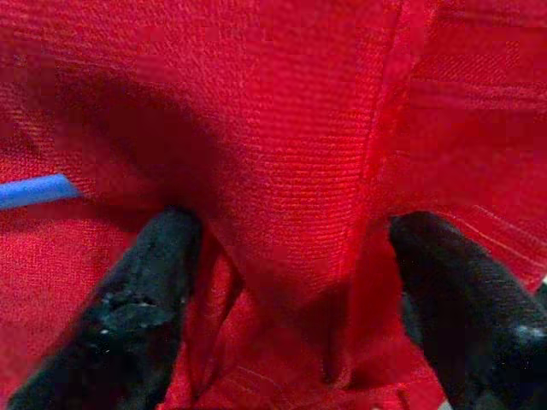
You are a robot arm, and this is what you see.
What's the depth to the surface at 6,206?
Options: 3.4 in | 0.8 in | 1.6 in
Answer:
3.4 in
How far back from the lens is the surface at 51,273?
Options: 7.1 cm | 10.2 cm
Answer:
10.2 cm
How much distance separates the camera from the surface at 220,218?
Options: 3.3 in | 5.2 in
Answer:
3.3 in
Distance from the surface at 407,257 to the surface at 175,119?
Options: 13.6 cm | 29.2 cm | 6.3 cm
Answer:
6.3 cm
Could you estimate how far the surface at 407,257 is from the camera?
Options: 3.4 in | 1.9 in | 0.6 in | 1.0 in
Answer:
3.4 in
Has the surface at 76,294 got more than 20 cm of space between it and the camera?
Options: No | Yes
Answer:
No
